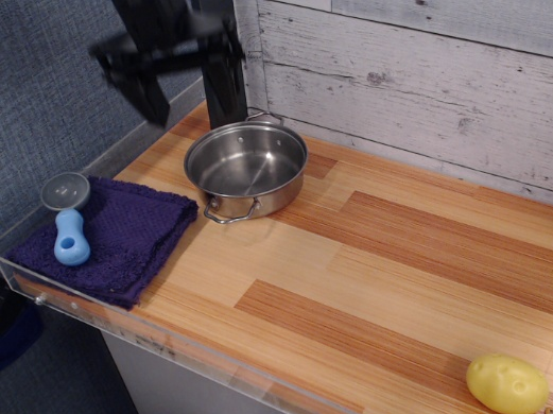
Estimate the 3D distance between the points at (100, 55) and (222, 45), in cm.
8.2
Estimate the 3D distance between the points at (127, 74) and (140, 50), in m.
0.024
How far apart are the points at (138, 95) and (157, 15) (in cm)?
6.5
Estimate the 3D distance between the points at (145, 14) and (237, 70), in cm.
7.9
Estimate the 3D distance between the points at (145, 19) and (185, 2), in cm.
4.7
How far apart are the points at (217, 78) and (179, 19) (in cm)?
4.3
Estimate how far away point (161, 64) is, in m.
0.435
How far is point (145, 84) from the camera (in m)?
0.454
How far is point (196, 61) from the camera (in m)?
0.434
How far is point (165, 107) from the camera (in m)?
0.481
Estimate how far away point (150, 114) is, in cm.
46.0
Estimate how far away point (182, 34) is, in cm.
41.7
